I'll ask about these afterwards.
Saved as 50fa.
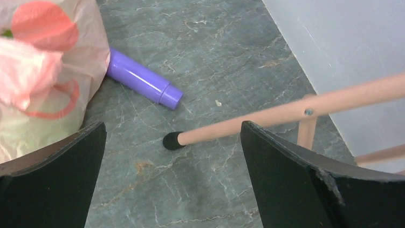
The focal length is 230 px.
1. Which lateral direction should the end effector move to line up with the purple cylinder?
left
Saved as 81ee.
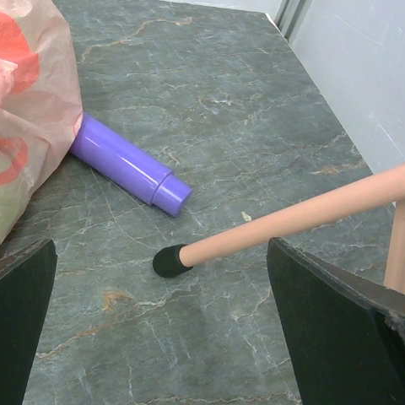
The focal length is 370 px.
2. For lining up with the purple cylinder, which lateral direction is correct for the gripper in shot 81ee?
left
